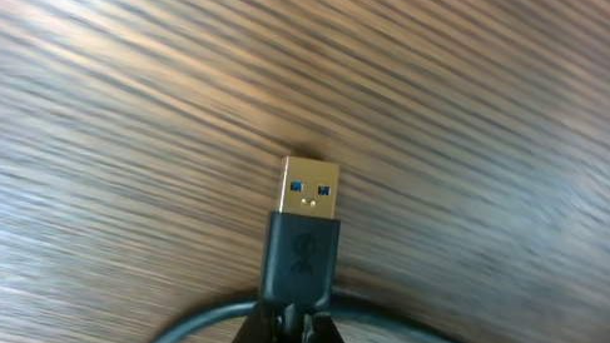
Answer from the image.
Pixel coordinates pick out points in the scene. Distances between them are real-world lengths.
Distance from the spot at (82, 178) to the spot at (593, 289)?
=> 5 in
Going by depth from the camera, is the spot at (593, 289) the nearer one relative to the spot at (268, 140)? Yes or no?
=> no
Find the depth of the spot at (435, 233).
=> 4 in
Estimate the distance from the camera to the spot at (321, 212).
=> 4 in
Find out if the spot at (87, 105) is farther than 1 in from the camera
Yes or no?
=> yes
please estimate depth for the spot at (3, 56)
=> 3 in
